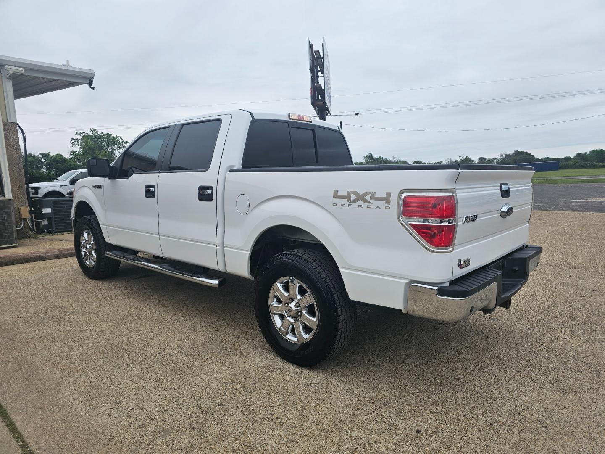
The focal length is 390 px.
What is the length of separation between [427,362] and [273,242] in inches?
61.7

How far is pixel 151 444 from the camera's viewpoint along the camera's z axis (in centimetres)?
213

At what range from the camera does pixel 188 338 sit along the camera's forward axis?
3453mm

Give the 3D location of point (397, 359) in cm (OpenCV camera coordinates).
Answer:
(74, 104, 304)

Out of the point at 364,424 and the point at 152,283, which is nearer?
the point at 364,424

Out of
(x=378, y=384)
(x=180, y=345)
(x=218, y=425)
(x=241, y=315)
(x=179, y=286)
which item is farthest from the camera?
(x=179, y=286)

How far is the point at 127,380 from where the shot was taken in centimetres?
275

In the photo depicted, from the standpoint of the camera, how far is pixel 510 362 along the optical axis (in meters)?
3.00

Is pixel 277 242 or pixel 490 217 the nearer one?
pixel 490 217

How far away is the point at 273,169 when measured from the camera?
302cm

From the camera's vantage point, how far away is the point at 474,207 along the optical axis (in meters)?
2.41

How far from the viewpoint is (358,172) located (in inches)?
98.3

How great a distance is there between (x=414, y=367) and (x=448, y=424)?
0.67 metres

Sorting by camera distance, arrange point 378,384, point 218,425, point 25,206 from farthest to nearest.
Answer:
point 25,206, point 378,384, point 218,425

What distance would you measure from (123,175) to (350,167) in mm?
3171

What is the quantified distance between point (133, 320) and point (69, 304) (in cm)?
109

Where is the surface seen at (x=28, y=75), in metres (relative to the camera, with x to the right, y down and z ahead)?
(-6.20, -3.42, 8.80)

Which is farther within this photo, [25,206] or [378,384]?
[25,206]

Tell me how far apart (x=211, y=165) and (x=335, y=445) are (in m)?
2.44

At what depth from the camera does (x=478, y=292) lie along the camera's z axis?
2342 mm

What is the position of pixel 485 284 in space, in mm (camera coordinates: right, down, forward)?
(1137, 359, 2420)

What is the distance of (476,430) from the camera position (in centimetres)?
221

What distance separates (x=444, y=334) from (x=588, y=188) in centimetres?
2721
